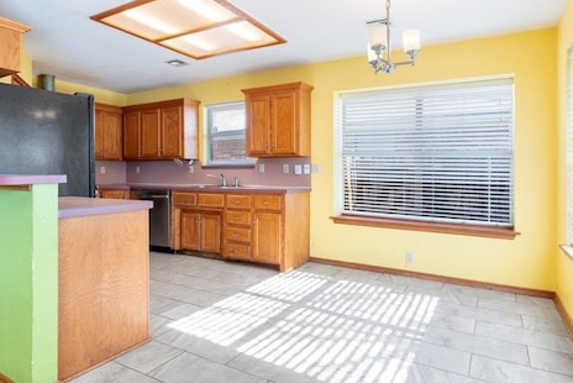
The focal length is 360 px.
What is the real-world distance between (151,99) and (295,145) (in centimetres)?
300

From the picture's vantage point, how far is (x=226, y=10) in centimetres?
292

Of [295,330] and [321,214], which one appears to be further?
[321,214]

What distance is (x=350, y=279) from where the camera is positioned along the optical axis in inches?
149

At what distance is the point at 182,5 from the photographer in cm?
291

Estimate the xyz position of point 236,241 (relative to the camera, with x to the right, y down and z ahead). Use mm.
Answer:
(-624, 610, 4389)

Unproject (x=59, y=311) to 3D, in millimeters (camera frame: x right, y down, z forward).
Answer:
(-1186, 627, 1842)

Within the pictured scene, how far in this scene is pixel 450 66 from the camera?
3665mm

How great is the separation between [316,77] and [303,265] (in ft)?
7.62

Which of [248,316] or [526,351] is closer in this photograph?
[526,351]

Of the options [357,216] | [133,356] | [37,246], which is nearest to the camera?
[37,246]

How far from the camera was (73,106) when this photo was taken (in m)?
2.94

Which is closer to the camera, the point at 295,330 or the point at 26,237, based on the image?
the point at 26,237

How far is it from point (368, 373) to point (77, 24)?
3.63 meters

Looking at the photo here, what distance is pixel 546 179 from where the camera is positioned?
3.34 meters

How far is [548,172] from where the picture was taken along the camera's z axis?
3.32 meters

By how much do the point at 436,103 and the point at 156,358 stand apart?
138 inches

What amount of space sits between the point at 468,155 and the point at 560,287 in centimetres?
139

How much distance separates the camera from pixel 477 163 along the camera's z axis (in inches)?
145

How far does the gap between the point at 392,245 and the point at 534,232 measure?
1300 millimetres

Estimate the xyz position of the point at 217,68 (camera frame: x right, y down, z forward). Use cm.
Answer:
(-91, -162, 461)

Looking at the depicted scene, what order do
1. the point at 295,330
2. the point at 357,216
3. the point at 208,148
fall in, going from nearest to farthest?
the point at 295,330
the point at 357,216
the point at 208,148

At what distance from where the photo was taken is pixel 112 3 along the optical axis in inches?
108
